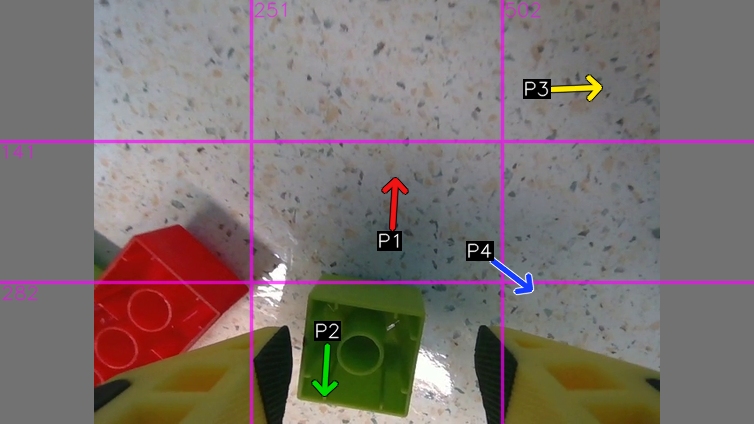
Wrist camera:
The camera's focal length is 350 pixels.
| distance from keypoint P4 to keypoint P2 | 7.1 cm |
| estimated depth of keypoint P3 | 10.2 cm |
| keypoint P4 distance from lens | 11.2 cm |
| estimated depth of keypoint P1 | 10.9 cm |
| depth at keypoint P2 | 9.6 cm |
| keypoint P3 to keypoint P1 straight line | 6.7 cm |
